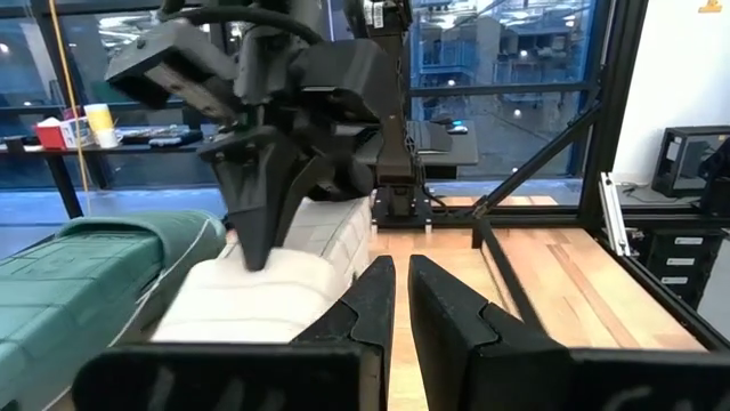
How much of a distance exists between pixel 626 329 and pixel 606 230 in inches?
11.91

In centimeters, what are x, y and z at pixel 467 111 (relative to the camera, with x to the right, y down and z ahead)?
(91.1, -89.6, 339.8)

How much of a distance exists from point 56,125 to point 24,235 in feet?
4.222

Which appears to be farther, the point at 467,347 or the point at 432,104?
the point at 432,104

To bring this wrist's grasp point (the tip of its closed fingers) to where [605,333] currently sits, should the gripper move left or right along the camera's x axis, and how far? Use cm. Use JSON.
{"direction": "right", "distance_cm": 29.8}

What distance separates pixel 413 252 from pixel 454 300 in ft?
2.007

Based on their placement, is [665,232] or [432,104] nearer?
[665,232]

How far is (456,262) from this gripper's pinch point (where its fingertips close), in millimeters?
560

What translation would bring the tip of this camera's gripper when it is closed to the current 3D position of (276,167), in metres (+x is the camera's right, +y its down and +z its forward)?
(-0.066, -0.044, 0.116)

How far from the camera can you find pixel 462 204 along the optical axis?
847mm

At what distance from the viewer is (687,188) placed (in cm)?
337.7

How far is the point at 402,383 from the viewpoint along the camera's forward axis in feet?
1.359

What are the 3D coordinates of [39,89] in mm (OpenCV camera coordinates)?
(-2952, -1067, 3280)

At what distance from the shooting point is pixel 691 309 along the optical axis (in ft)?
1.679

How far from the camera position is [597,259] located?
0.655 metres

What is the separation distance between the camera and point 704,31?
3076mm

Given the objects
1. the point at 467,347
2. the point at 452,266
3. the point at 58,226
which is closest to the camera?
the point at 467,347

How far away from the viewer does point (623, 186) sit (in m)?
3.517

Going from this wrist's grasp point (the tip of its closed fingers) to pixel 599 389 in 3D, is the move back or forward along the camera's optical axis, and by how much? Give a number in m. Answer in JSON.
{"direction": "back", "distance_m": 0.075}

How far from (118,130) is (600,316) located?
105.99 inches

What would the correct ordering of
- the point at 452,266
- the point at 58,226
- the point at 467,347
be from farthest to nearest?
the point at 58,226, the point at 452,266, the point at 467,347

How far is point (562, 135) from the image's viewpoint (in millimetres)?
717

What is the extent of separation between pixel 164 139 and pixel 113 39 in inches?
73.17

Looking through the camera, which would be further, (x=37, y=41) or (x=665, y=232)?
(x=37, y=41)

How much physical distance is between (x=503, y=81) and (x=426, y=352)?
364.0cm

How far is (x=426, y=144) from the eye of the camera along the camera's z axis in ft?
4.124

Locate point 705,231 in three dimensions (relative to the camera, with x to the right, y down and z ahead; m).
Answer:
(0.686, 0.046, 0.743)
